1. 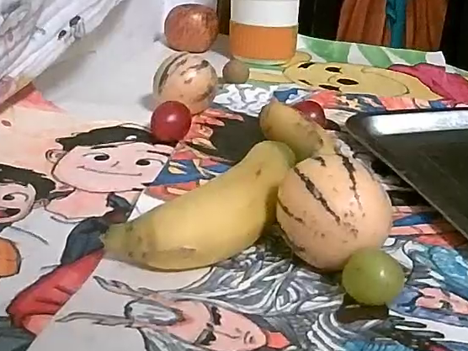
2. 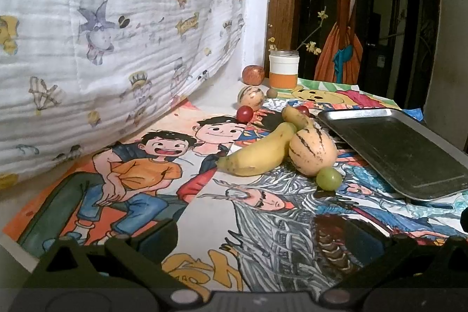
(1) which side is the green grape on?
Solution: right
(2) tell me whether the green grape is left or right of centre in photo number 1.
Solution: right
